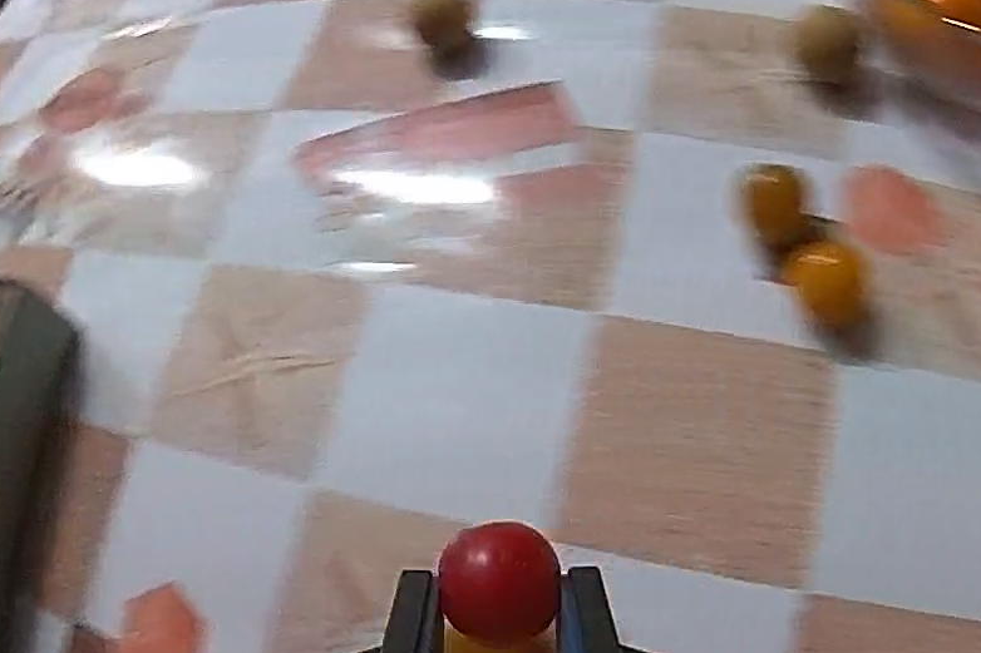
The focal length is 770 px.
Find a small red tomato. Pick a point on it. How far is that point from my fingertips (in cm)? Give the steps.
Where the fingertips would meet: pixel (500, 614), depth ≈ 12.9 cm
Small red tomato: pixel (496, 573), depth ≈ 11.4 cm
Forward = object depth - fingertip depth = 11.4 - 12.9 = -1.5 cm
Right of the fingertips ≈ -0.1 cm
Down from the fingertips ≈ -1.1 cm
Total distance = √(forward² + right² + down²) = √((-1.5)² + (-0.1)² + (-1.1)²) = 1.9 cm
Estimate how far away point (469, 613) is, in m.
0.115
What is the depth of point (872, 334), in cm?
19.1
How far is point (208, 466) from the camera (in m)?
0.218
